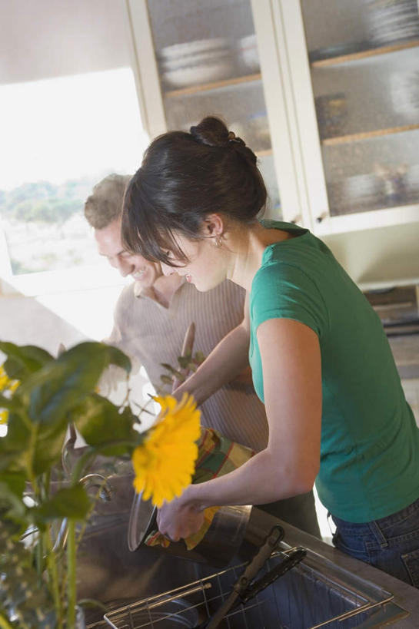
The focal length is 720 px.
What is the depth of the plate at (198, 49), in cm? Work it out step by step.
Endpoints: (160, 52), (228, 44)
Actual size ~ 25.7 cm
Size in pixels = sqrt((228 - 160)**2 + (52 - 44)**2) = 68 px
Depth = focal length * actual size / size in pixels = 720 * 25.7 / 68 = 272.1 cm
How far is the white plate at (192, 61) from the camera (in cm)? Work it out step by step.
Endpoints: (159, 61), (233, 61)
Actual size ~ 28.0 cm
Size in pixels = 233 - 159 = 74 px
Depth = focal length * actual size / size in pixels = 720 * 28.0 / 74 = 272.4 cm
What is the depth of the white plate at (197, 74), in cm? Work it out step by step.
Endpoints: (164, 80), (232, 70)
Actual size ~ 26.0 cm
Size in pixels = sqrt((232 - 164)**2 + (80 - 70)**2) = 69 px
Depth = focal length * actual size / size in pixels = 720 * 26.0 / 69 = 271.3 cm
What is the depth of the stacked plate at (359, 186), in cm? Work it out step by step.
Endpoints: (343, 190), (379, 183)
Actual size ~ 13.3 cm
Size in pixels = sqrt((379 - 343)**2 + (190 - 183)**2) = 37 px
Depth = focal length * actual size / size in pixels = 720 * 13.3 / 37 = 258.8 cm
